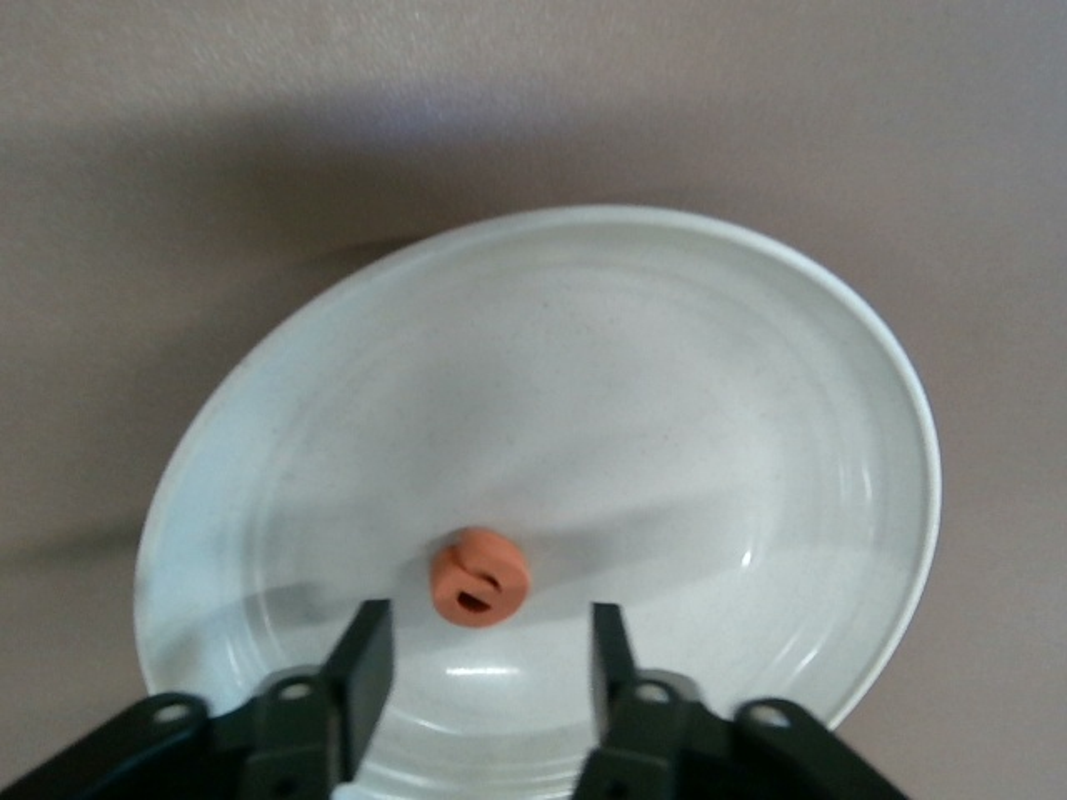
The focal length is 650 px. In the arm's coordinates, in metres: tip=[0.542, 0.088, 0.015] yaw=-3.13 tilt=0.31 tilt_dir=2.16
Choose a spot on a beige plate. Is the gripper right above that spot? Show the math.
Beige plate: pixel (584, 369)
Spot straight below the gripper: (491, 617)
Gap right in the image ≈ 0.026 m
Gap up in the image ≈ 0.066 m
Image right, in the arm's axes = (cos(yaw), sin(yaw)) = (cos(-3.13), sin(-3.13)) = (-1.000, -0.012)
Image up, in the arm's axes = (-sin(yaw), cos(yaw)) = (0.012, -1.000)
Move = gap right · image right + gap up · image up = 0.026 · (-1.000, -0.012) + 0.066 · (0.012, -1.000) = (-0.025, -0.066) m
New position = tip + move = (0.542, 0.088) + (-0.025, -0.066) = (0.517, 0.022) m
Distance to move = √((-0.025)² + (-0.066)²) = 0.071 m
Lined up (within 0.02 m)? 0.071 ≥ 0.02, so no
